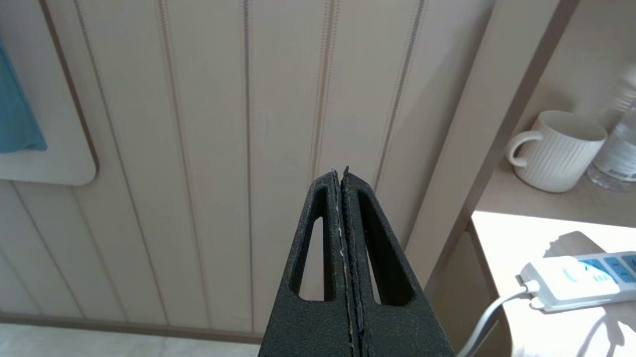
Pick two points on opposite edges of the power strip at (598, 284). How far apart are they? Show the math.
Real size ≈ 6.0 cm
Opposite edges: (595, 254), (601, 304)
Apparent size = sqrt((601 - 595)^2 + (304 - 254)^2) = 50 px
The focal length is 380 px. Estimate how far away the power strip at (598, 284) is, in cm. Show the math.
Distance from the camera = focal length * real size / apparent size = 380 * 6.0 / 50 = 45.6 cm
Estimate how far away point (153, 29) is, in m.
0.554
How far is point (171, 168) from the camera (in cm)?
72.8
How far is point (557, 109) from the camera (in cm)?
63.1
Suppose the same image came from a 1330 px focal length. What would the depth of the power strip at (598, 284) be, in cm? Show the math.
Distance from the camera = focal length * real size / apparent size = 1330 * 6.0 / 50 = 159.6 cm
